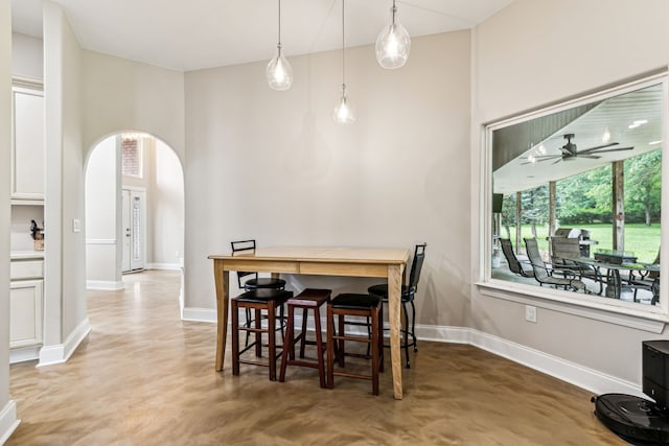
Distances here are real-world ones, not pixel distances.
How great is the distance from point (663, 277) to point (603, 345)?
23.0 inches

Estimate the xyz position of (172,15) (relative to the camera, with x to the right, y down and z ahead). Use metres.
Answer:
(-1.46, -1.87, 3.12)

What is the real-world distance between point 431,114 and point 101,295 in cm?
578

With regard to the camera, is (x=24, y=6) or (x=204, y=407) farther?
(x=24, y=6)

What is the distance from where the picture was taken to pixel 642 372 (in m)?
2.05

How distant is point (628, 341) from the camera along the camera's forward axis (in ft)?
7.27

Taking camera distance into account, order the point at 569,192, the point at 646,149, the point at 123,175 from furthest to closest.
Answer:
the point at 123,175 > the point at 569,192 > the point at 646,149

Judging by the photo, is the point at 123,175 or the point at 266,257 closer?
the point at 266,257

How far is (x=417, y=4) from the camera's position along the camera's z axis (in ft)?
9.59

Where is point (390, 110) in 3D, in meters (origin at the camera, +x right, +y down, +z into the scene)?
(0.57, -1.16, 3.54)

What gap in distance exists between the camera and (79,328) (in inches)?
136

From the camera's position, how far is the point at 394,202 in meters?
3.53

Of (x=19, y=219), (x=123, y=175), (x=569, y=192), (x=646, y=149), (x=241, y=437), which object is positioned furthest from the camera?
(x=123, y=175)

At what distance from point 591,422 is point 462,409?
0.71 meters

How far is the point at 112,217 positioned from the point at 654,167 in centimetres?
727

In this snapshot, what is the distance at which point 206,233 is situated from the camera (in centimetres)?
409

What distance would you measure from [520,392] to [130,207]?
339 inches

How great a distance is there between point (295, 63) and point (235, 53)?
2.15ft

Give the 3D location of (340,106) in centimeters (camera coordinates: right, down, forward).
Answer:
(5, -102, 301)

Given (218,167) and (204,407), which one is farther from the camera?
(218,167)

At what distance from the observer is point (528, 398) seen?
2285 mm

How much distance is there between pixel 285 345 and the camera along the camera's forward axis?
2504 mm

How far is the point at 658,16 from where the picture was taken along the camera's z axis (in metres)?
2.05
